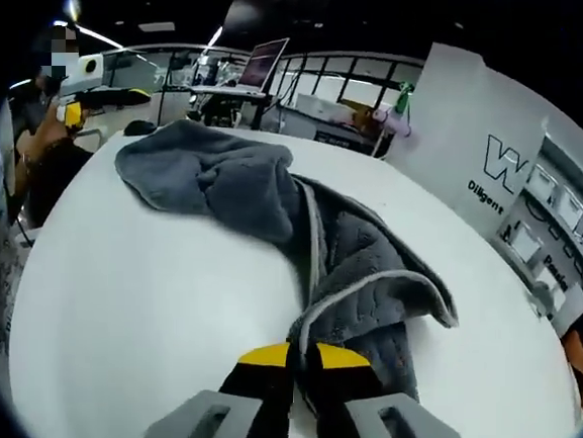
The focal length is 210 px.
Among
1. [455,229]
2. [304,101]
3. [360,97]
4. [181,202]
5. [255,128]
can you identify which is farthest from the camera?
[360,97]

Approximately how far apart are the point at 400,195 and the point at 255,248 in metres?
0.488

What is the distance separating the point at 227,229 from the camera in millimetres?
206

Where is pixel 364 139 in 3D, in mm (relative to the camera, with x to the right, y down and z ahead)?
(839, -962, 2289)

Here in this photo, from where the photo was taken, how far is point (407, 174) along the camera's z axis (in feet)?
7.334

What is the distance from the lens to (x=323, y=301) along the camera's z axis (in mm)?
117

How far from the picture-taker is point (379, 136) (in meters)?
2.264

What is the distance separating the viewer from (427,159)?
2.019 meters

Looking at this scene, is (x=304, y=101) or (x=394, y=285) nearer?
(x=394, y=285)

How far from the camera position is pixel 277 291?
0.526ft

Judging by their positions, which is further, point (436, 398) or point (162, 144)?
point (162, 144)

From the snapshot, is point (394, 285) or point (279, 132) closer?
point (394, 285)

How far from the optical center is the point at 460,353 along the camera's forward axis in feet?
0.449

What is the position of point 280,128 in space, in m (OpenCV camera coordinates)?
(-0.148, -1.131, 2.499)

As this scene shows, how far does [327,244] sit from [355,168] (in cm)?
47.7

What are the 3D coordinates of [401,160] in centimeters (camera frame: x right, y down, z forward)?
(131.1, -74.1, 226.1)

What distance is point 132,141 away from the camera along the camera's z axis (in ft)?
1.238

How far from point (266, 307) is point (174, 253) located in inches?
3.55

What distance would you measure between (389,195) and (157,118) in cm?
361.2

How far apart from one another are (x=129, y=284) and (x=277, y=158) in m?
0.186

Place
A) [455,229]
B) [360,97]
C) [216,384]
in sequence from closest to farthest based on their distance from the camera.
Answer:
[216,384] < [455,229] < [360,97]

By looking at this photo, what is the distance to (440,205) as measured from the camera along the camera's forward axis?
25.91 inches

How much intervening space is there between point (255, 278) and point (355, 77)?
463.5 cm
